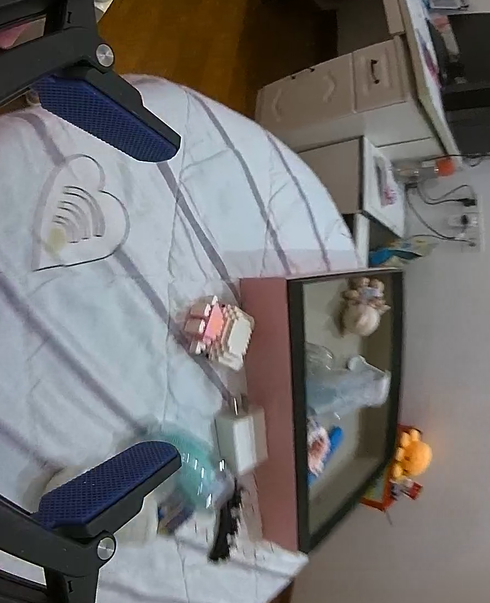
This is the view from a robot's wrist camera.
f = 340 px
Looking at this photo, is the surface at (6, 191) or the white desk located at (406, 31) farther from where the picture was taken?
The white desk located at (406, 31)

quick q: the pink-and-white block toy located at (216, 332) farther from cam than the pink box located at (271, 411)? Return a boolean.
False

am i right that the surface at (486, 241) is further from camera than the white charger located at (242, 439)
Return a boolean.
True

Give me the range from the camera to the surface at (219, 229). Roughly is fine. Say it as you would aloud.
Twenty-six centimetres

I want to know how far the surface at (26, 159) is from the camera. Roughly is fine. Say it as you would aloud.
Fifteen centimetres

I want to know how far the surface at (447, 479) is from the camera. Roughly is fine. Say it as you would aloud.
One hundred eight centimetres

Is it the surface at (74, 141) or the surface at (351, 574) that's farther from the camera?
The surface at (351, 574)

